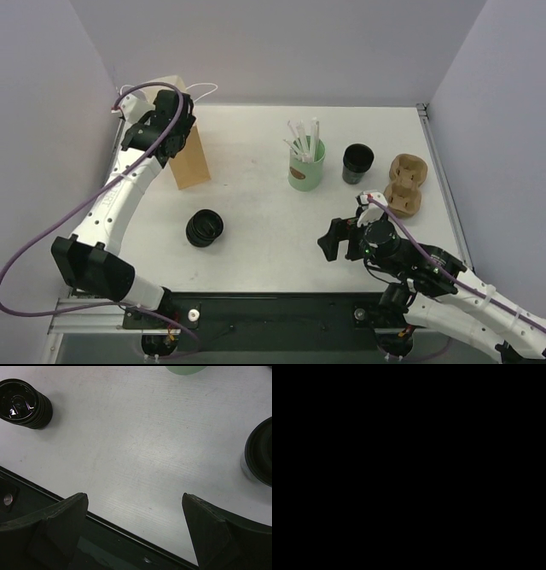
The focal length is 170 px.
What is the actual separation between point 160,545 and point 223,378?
32.2 centimetres

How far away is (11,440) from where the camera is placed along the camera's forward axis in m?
0.46

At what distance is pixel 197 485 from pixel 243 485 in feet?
0.23

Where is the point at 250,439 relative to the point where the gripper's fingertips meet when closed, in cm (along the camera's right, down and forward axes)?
(13.6, -5.1, 4.1)

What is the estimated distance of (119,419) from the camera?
0.36 m

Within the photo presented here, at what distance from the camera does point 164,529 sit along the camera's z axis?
0.30 meters

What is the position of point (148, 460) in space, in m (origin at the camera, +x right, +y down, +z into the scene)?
(0.027, -0.014, 0.326)

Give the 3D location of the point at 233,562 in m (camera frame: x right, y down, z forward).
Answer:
(0.042, 0.041, 0.071)

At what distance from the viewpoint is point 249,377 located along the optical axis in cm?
28.7

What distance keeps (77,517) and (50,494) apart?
31.4cm

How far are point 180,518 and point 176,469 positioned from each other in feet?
0.29

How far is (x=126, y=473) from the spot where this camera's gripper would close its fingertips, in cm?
18.8

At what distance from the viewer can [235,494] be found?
0.27 m

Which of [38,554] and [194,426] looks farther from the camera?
[194,426]

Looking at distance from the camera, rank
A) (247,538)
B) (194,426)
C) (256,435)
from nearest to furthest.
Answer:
(247,538), (256,435), (194,426)

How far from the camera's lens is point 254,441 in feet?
0.61

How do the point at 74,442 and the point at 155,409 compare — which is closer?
the point at 155,409

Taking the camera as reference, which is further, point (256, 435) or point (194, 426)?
point (194, 426)

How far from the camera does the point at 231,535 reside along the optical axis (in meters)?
0.07

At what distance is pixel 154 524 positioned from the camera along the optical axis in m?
0.31

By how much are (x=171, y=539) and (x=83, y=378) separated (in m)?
0.41

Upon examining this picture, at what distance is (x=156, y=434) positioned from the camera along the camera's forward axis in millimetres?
328

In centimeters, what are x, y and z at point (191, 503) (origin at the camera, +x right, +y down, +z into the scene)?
(4.2, 2.7, 12.3)

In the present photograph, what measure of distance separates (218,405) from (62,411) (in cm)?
35.0

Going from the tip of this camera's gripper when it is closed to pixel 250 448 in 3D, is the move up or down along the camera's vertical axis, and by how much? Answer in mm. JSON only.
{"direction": "up", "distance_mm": 40}

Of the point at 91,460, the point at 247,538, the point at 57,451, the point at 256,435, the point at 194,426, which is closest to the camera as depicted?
the point at 247,538

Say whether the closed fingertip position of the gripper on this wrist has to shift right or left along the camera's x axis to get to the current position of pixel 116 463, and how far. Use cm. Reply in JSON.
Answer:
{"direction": "left", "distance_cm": 3.6}
